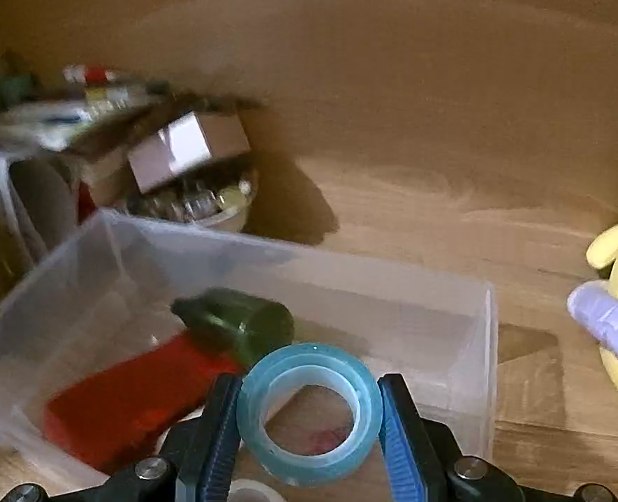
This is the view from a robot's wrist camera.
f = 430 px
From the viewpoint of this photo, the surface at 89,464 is 6.8 inches away.
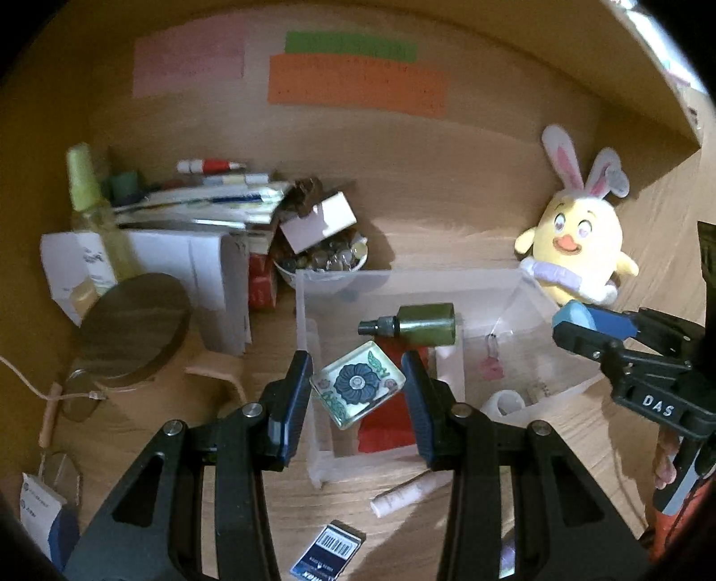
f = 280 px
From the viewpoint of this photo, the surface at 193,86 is 7.9 inches away.
